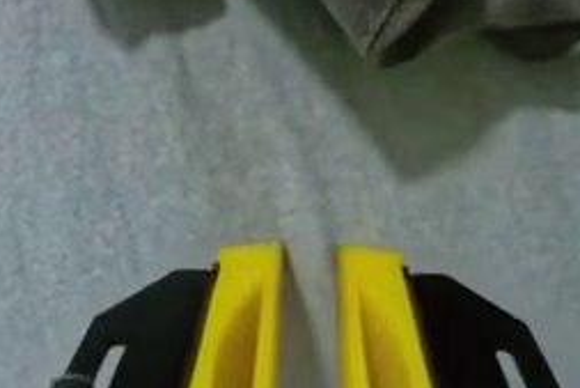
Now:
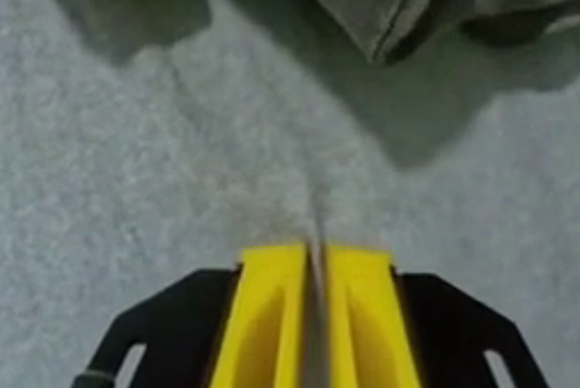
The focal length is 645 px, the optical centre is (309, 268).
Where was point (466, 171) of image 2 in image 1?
[474, 184]
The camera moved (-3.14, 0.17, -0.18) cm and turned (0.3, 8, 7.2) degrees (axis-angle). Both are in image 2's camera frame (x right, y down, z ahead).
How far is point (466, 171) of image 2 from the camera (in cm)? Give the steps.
Same point in image 1: (474, 184)
Lens distortion: small
Corrected for the turn = (474, 184) rotated by (-0.3, -8, -7.2) degrees = (370, 175)
Shift in x = 370 - 466 = -96 px
Pixels from centre = 370 - 309 = 61 px
Depth = (focal length × move right - pixels from centre × move ahead) / shift = (645 × (-3.14) - 61 × (-0.18)) / (-96) = (-2025.3 - (-10.98)) / (-96) = -2014.32 / (-96) = 21.0 cm
